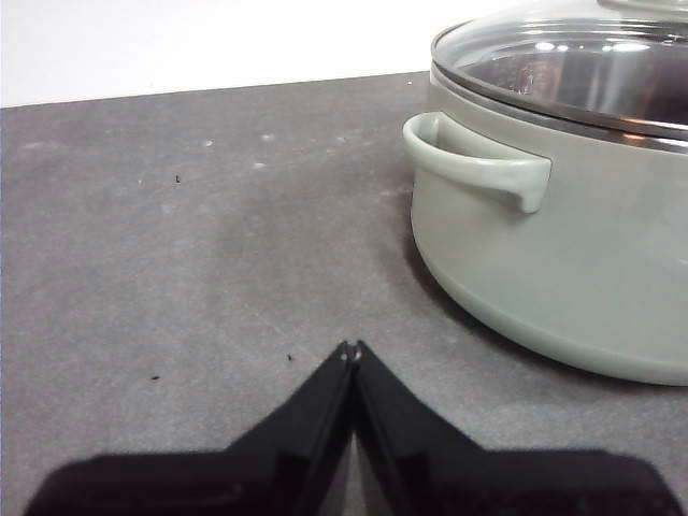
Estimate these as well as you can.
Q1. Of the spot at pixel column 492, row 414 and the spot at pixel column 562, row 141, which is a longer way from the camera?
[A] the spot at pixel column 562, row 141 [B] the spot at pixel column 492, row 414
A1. B

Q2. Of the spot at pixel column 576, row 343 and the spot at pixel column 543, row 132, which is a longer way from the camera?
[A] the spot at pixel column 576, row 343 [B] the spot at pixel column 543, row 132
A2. A

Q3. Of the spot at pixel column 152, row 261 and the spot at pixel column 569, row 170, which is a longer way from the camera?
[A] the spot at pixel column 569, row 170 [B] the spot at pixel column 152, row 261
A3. B

